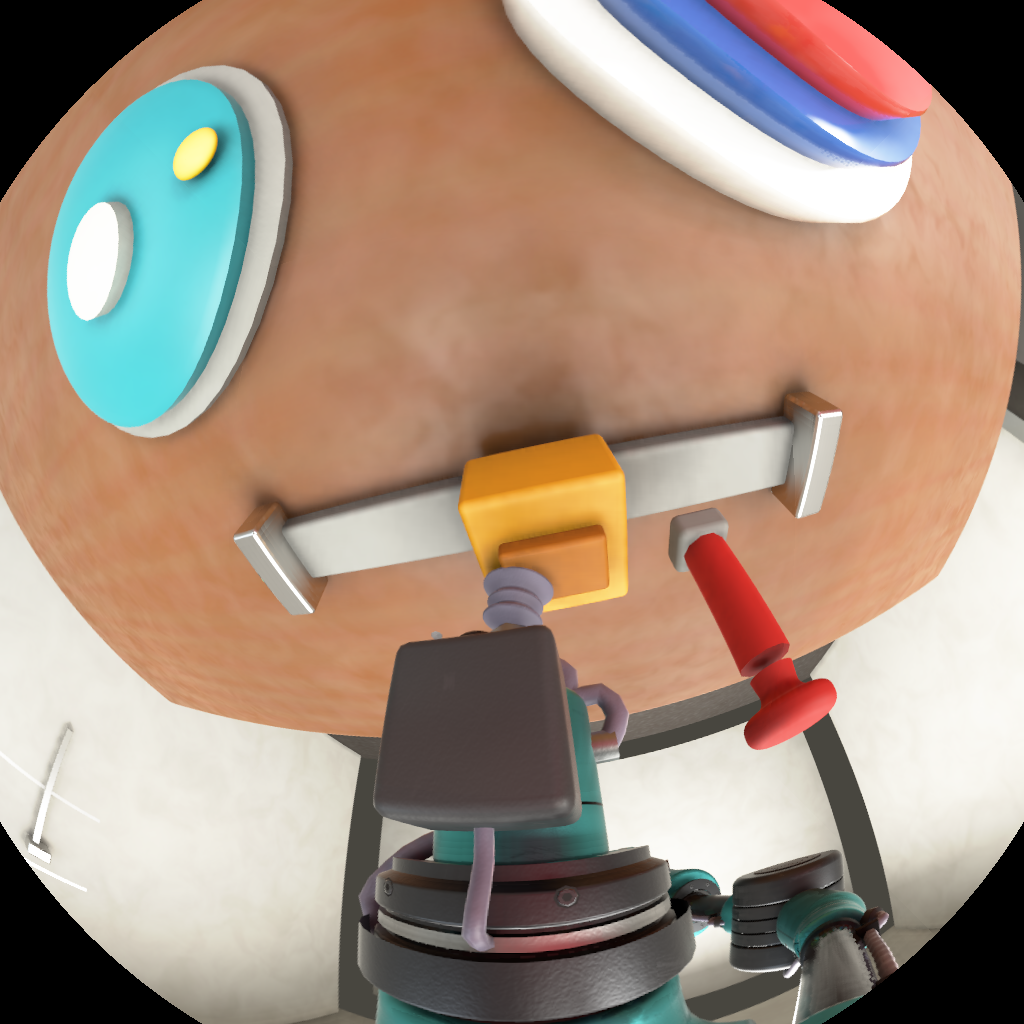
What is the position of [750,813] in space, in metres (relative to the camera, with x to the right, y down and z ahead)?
(2.544, 3.216, 2.269)

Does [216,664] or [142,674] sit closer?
[216,664]

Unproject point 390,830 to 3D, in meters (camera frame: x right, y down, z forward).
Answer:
(-1.461, 3.829, 2.963)

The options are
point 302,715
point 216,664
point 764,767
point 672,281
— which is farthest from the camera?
point 764,767

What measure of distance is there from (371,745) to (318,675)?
3.588 m

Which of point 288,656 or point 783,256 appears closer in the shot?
point 783,256

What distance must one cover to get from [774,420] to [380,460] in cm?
18.7

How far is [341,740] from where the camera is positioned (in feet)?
9.318

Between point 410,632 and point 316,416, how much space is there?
0.491 feet

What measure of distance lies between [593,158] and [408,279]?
3.30 inches

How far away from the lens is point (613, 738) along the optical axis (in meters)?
0.073

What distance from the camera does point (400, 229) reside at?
9.8cm

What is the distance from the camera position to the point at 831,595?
23.6cm

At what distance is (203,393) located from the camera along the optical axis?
0.115 metres

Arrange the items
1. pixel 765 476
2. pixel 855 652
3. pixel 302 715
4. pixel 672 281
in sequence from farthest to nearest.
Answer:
pixel 855 652, pixel 302 715, pixel 765 476, pixel 672 281

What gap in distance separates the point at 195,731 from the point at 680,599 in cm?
288.2

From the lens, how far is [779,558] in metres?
0.200

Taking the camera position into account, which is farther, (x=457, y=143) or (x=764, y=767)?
(x=764, y=767)

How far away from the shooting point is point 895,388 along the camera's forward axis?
0.125 m

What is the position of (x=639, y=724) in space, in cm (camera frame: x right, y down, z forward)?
(111.5, 185.9, 264.4)

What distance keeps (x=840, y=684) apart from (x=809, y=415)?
3924 mm

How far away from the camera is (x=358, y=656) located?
0.243m

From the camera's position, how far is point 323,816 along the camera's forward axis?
217.0 cm
